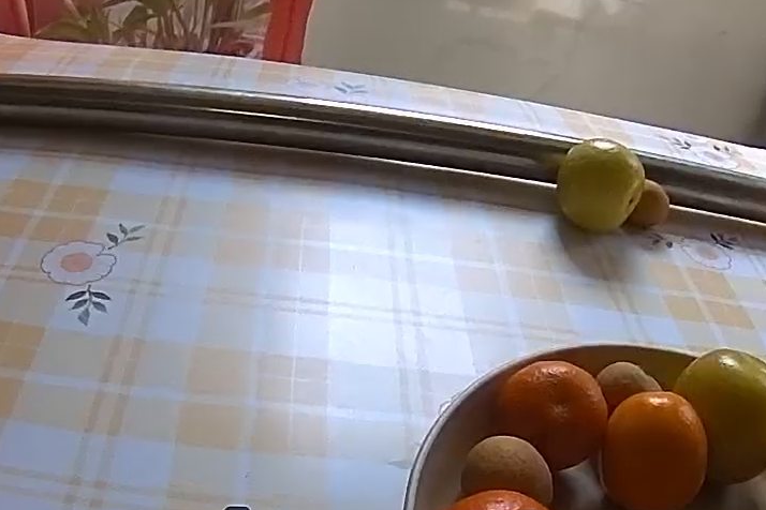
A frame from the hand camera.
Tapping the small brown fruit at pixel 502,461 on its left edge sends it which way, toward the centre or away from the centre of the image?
away from the centre

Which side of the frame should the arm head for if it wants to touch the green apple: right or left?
right

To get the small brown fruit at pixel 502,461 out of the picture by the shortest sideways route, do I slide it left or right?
right

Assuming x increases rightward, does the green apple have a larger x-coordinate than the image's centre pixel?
yes

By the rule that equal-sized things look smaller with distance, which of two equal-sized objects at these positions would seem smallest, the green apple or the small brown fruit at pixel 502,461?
the green apple

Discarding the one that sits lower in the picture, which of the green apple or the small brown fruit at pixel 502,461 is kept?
the green apple

